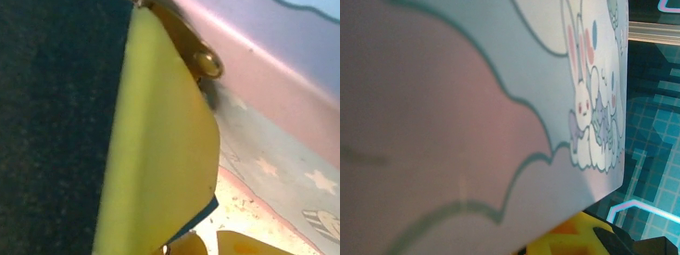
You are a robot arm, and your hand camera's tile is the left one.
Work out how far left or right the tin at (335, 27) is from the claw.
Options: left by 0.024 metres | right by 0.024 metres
right by 0.024 metres
